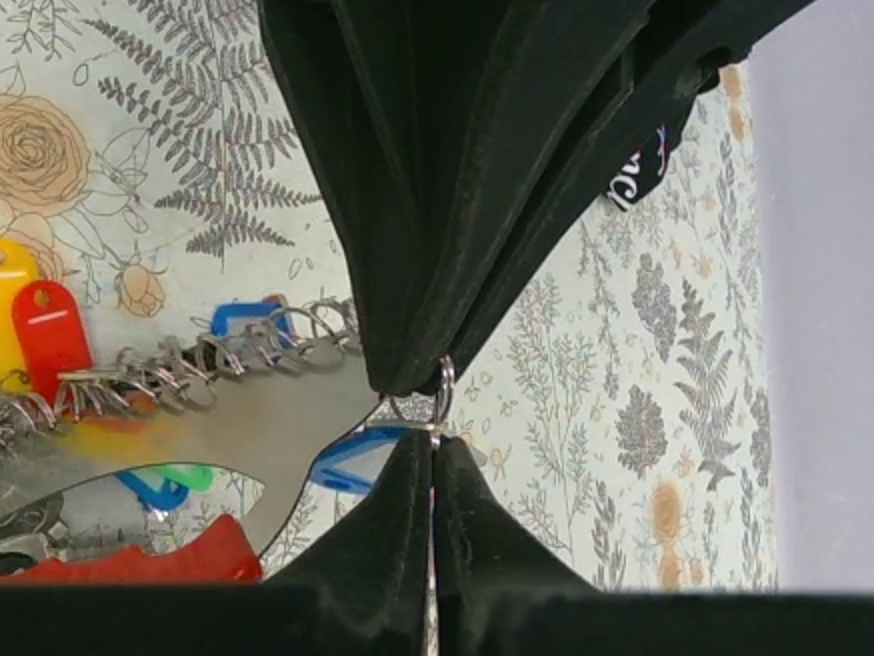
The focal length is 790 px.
To be in line with the yellow tag near (1,265), the fingertips should slide 5.3 inches to the left.
The forward offset of the red tag near (45,313) from the gripper's fingertips along the gripper's axis is 3.3 inches.
Along the gripper's pointing direction, the yellow tag near (1,265) lies ahead of the fingertips by 3.6 inches.
Measured sideways from the fingers, the position of the red tag near (45,313) is 4.8 inches to the left.
